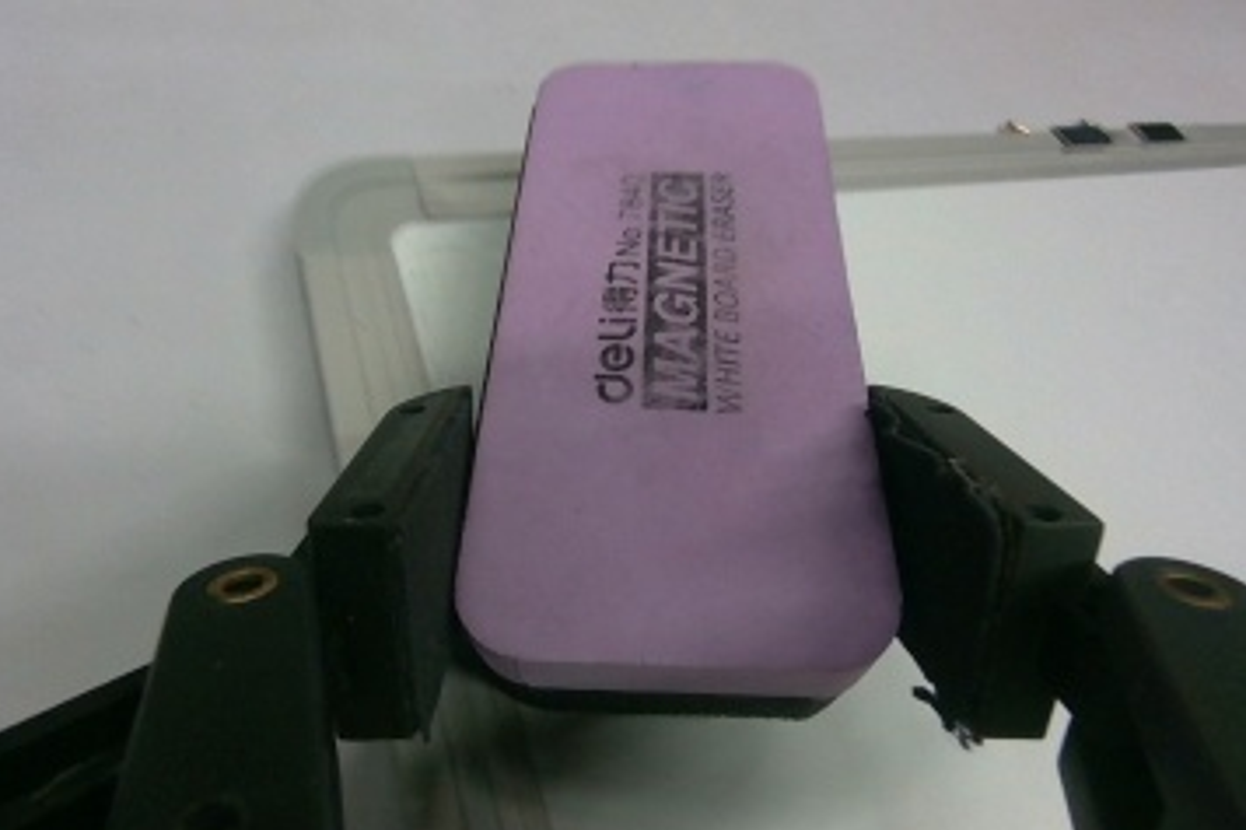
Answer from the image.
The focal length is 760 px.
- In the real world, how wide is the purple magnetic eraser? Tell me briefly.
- 4.6 cm or so.
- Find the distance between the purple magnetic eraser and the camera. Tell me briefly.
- About 8.3 cm from the camera.
